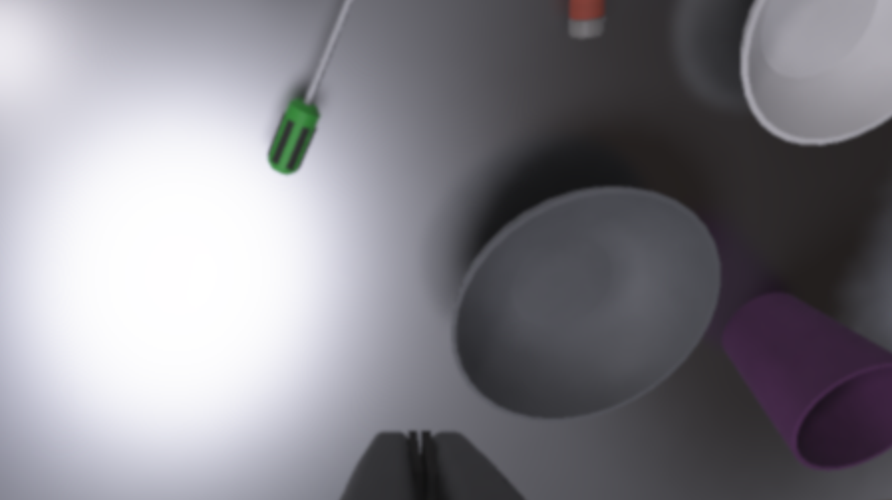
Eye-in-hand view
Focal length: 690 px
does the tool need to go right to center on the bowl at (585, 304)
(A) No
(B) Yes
(B) Yes
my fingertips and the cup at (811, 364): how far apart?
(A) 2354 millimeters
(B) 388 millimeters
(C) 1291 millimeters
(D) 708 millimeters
(B) 388 millimeters
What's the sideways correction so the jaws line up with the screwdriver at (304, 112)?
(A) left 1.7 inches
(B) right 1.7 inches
(A) left 1.7 inches
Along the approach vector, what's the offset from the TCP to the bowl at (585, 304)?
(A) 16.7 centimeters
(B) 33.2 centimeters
(B) 33.2 centimeters
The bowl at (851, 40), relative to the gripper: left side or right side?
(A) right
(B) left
(A) right
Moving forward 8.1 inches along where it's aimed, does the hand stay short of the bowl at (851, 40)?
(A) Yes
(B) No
(A) Yes
